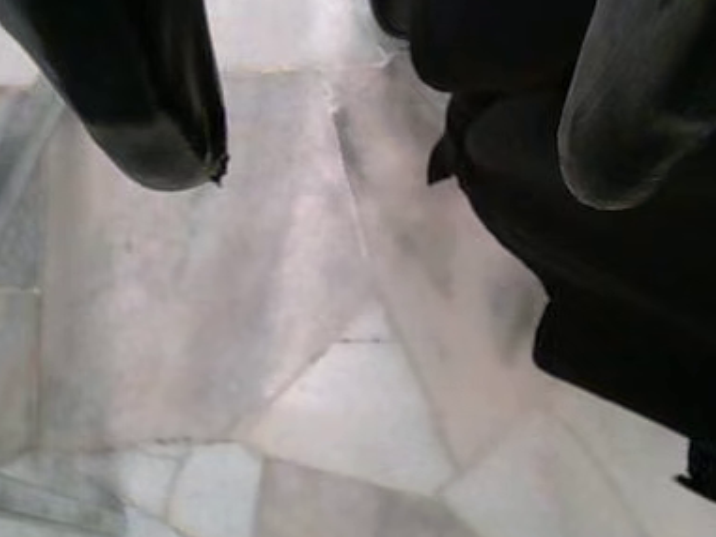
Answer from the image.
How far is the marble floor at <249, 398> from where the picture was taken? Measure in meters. 0.672 m
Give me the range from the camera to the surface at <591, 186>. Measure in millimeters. 102 mm
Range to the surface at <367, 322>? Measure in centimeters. 66.7 cm
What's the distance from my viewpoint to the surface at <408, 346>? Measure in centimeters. 67.1 cm
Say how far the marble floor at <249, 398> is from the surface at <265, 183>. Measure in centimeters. 19.2 cm
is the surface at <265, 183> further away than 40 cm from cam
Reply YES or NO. YES
